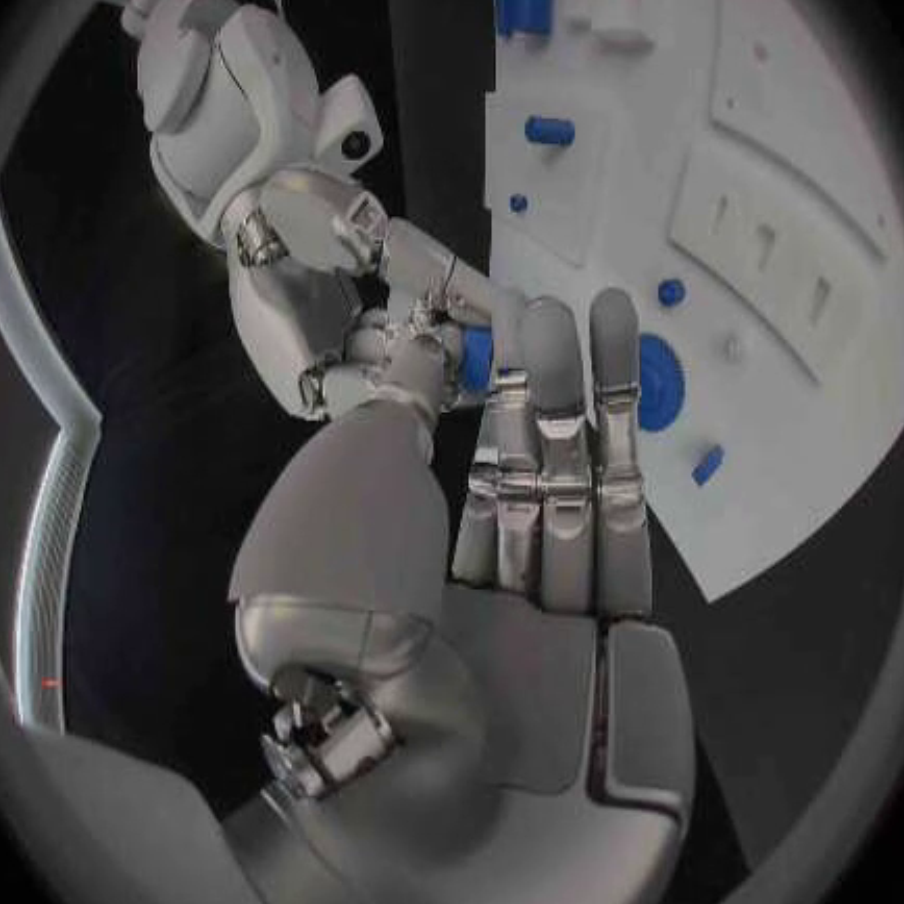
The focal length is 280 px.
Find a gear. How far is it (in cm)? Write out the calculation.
Position in the image: (657, 384)
Edges: (662, 340), (662, 430)
Size in the image = 430 - 340 = 90 px
Physical size ~ 5.0 cm
Depth = focal length * physical size / size in the image = 280 * 5.0 / 90 = 15.6 cm
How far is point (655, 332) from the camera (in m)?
0.16
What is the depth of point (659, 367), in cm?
15.4
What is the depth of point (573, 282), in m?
0.22
